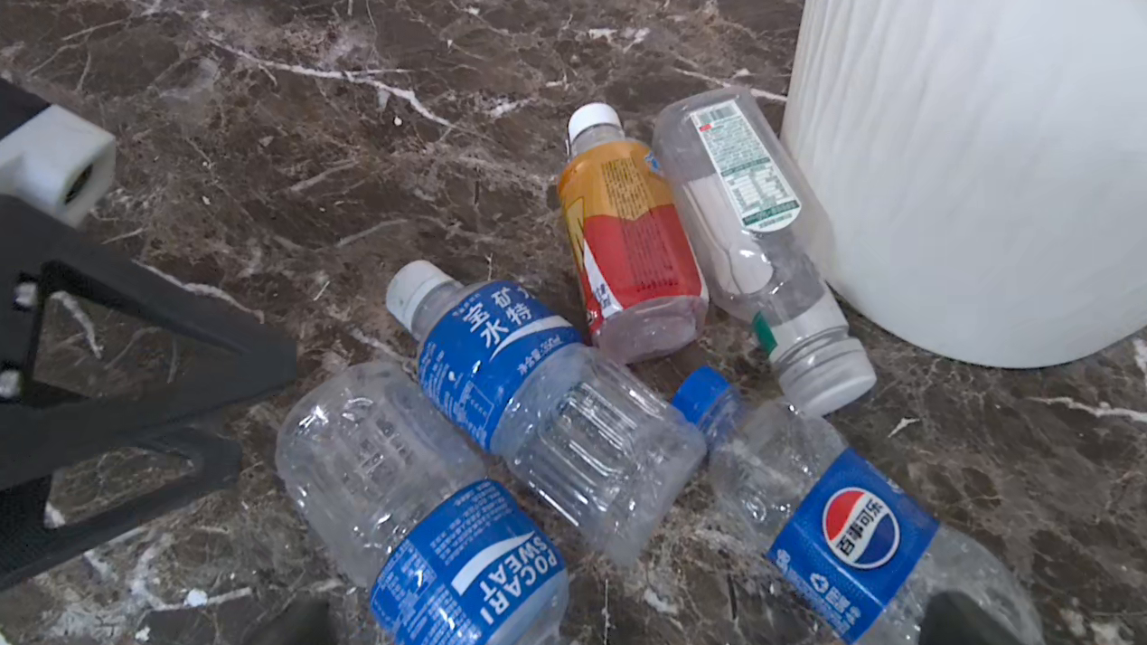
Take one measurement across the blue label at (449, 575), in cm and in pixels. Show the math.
True size ≈ 4.5 cm
Edges: (407, 537), (503, 624)
Apparent size = sqrt((503 - 407)^2 + (624 - 537)^2) = 130 px
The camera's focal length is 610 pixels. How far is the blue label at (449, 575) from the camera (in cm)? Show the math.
Depth = focal length * true size / apparent size = 610 * 4.5 / 130 = 21.1 cm
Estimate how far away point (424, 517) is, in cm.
22.6
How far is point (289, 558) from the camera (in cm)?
27.5
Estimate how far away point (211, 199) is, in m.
0.368
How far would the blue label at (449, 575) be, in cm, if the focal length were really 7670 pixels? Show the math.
Depth = focal length * true size / apparent size = 7670 * 4.5 / 130 = 265.5 cm
